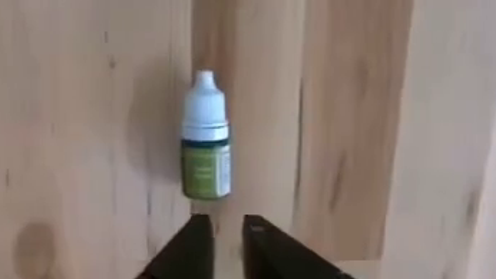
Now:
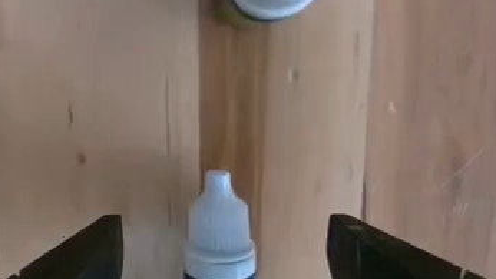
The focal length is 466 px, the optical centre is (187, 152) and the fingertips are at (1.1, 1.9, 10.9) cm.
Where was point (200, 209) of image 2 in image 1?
[191, 95]
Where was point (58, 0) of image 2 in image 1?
out of view
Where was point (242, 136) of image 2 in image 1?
[221, 49]
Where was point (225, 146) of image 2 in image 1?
[209, 54]
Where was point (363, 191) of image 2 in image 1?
[300, 89]
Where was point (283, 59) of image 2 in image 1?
out of view
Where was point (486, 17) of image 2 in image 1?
out of view
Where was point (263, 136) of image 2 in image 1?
[234, 49]
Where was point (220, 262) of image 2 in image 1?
[204, 127]
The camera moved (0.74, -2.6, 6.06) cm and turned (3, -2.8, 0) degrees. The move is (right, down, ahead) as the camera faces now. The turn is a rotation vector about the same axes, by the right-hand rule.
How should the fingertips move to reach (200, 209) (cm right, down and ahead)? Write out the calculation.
Same point in image 1: (191, 95)
Lens distortion: small
With the camera's turn undone = (191, 95) rotated by (-3, 2.8, 0) degrees = (214, 120)
Parallax in y = 120 - 209 = -89 px
Pixels from centre = 120 - 152 = -32 px
Depth = (focal length · move down - pixels from centre · move ahead) / parallax = (466 · (-2.6) - (-32) · 6.06) / (-89) = (-1211.6 - (-193.92)) / (-89) = -1017.68 / (-89) = 11.4 cm
Right of the camera = (x - centre x) · depth / focal length = (200 - 187) · 11.4 / 466 = 0.3 cm
Down from the camera = (y - centre y) · depth / focal length = (209 - 152) · 11.4 / 466 = 1.4 cm
From the fingertips = (right, down, depth) - fingertips = (0.3, 1.4, 11.4) - (1.1, 1.9, 10.9) = (-0.8, -0.5, 0.5) cm
Would closing now pinch that exact spot? maybe
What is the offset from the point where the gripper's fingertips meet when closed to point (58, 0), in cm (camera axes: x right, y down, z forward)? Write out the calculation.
Same point in image 1: out of view, so can't triangulate
Estimated depth ≈ 11.1 cm
Right of the camera = (x - centre x) · depth / focal length = (58 - 187) · 11.1 / 466 = -3.1 cm
Down from the camera = (y - centre y) · depth / focal length = (0 - 152) · 11.1 / 466 = -3.6 cm
From the fingertips = (right, down, depth) - fingertips = (-3.1, -3.6, 11.1) - (1.1, 1.9, 10.9) = (-4.2, -5.5, 0.2) cm
Would closing now pinch that exact spot? no
